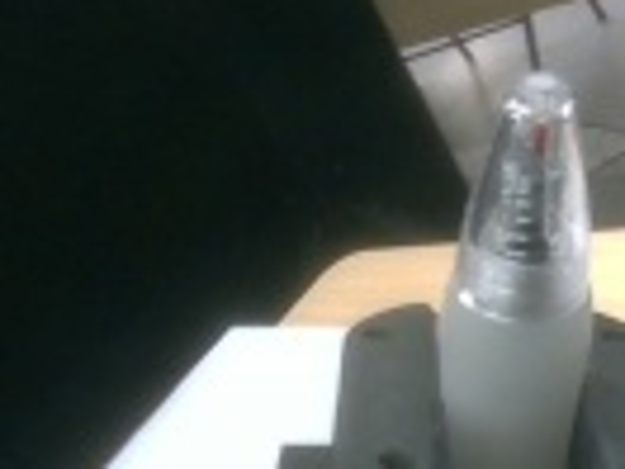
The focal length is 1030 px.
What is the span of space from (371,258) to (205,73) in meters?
0.903

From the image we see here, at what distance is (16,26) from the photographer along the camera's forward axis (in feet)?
4.472

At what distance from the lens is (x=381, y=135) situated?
1.493m

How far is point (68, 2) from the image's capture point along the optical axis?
1.405m

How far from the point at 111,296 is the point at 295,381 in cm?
90.2

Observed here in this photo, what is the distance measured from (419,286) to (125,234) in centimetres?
89.2

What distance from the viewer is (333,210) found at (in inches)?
61.68

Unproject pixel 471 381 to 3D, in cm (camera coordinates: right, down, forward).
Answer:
(1.3, 1.2, 8.1)

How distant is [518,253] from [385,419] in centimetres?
1.6

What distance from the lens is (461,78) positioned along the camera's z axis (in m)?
2.734

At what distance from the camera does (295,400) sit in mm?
523

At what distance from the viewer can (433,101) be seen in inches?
105.98

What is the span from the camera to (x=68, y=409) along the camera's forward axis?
1349 millimetres

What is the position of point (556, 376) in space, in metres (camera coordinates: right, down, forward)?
(0.019, 0.011, 0.080)

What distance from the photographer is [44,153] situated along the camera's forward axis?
1.368m

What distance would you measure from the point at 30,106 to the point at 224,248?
0.336m

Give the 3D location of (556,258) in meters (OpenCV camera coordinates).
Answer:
(0.018, 0.002, 0.077)
